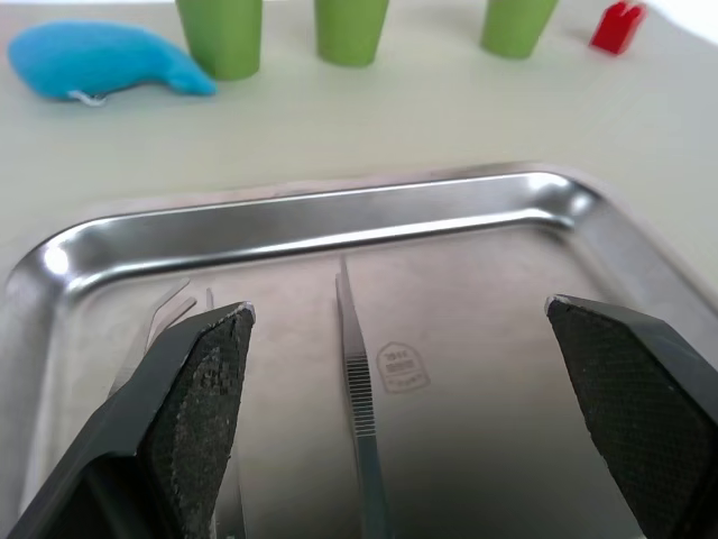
Prompt: Camera distance of the metal tray near column 336, row 226?
Response: Approximately 206 millimeters.

Prompt: How far back from the lens is pixel column 408, row 199?
Response: Approximately 210 millimeters.

Prompt: how far away is pixel column 327, row 284 from the metal tray near column 336, row 226
Response: Approximately 30 millimeters.

Prompt: For this image, is pixel column 352, row 236 less than 100 millimeters away from the camera? Return a boolean.
Response: False

Prompt: Work out how far pixel column 327, row 284 is from the camera's viewpoint.
Response: Approximately 194 millimeters.

Prompt: How far back from the lens is pixel column 595, row 377?
Response: Approximately 84 millimeters.

